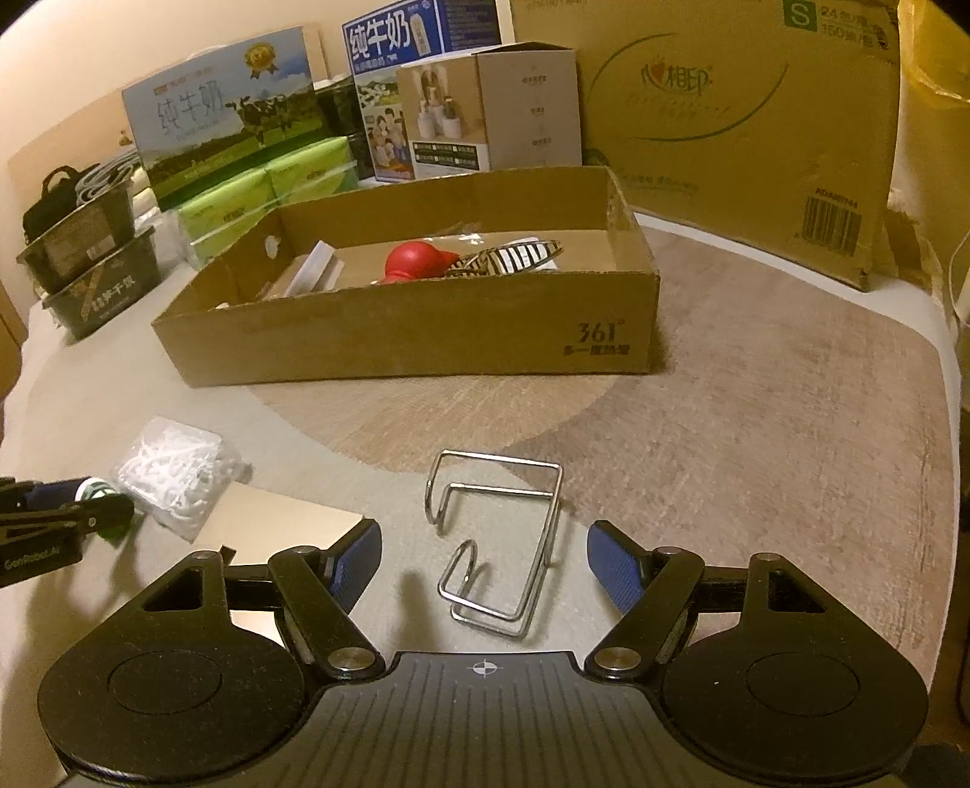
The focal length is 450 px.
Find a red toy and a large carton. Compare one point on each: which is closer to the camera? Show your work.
Red toy: pixel (412, 261), depth ~ 29.4 cm
Large carton: pixel (500, 108), depth ~ 32.5 cm
Compare the depths: 29.4 < 32.5
Closer: red toy
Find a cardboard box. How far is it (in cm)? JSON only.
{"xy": [581, 318], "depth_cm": 22.4}
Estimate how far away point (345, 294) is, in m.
0.224
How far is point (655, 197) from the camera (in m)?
0.393
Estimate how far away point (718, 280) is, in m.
0.310
